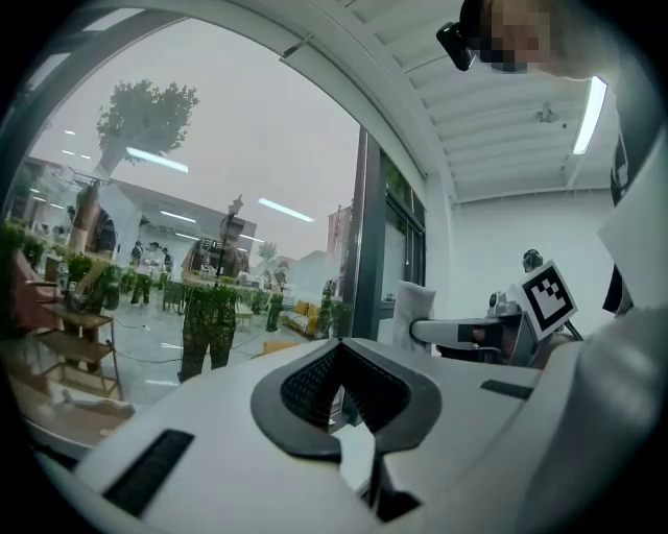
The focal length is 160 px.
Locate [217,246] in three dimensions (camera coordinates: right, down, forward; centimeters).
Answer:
(-42.3, -6.3, 48.8)

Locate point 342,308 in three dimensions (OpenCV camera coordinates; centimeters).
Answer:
(4.0, 23.3, 80.9)

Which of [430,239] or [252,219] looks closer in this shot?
[252,219]

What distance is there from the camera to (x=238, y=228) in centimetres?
54.2

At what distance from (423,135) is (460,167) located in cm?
87.0

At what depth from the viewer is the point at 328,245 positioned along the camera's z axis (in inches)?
32.32

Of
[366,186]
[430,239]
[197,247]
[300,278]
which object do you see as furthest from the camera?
[430,239]

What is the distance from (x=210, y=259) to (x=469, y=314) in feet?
8.97

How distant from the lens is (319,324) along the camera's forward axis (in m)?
0.72

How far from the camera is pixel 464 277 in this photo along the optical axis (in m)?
1.87

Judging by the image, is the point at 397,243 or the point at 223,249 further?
the point at 397,243

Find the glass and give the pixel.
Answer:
(188, 229)

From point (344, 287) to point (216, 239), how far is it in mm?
632

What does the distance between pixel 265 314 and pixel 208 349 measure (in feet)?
0.82

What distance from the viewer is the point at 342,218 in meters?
0.92

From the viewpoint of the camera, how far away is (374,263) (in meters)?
0.81

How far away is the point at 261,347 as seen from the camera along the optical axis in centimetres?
54.2

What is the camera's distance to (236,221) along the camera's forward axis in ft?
1.76
